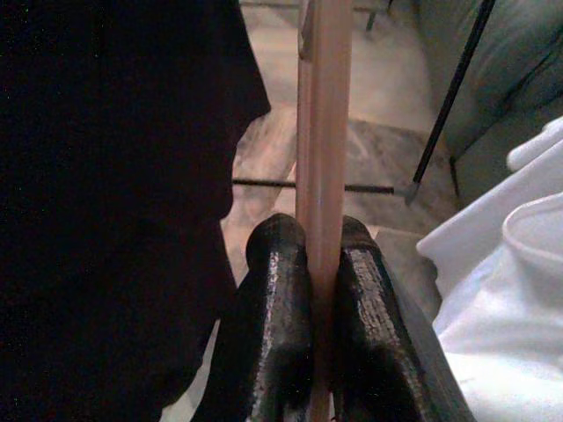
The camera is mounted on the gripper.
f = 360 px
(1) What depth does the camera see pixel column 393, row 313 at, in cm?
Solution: 6.1 centimeters.
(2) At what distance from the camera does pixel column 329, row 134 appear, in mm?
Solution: 68 millimeters.
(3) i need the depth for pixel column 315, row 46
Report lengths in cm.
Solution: 6.7 centimeters.
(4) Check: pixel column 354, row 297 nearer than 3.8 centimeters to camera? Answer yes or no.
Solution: No.
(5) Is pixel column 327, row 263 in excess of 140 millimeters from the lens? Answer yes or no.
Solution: No.
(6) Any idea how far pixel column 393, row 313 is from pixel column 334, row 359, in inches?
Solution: 0.7 inches.
